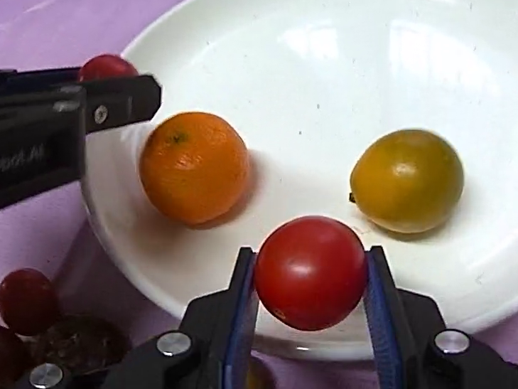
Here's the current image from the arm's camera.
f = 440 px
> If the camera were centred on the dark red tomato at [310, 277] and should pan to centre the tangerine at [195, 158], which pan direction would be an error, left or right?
right
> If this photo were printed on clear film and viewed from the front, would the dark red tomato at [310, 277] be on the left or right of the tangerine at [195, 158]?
right
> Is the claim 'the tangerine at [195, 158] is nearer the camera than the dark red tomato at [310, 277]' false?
yes
